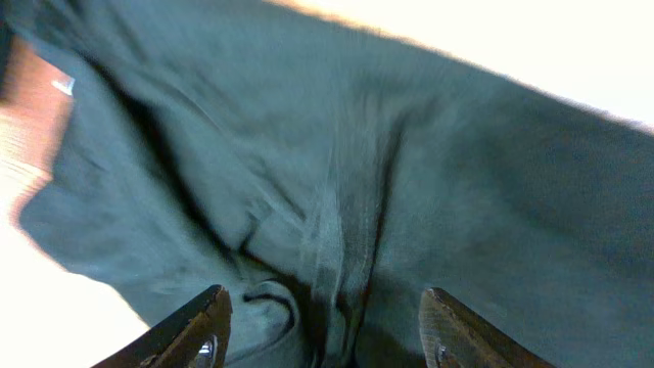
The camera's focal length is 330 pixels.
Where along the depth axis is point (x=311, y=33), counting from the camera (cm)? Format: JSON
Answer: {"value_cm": 18.1}
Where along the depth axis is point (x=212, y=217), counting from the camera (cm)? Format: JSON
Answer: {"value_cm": 20.4}
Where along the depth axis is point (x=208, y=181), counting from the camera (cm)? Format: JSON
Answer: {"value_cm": 21.4}
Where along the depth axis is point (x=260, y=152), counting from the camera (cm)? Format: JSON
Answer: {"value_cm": 20.0}
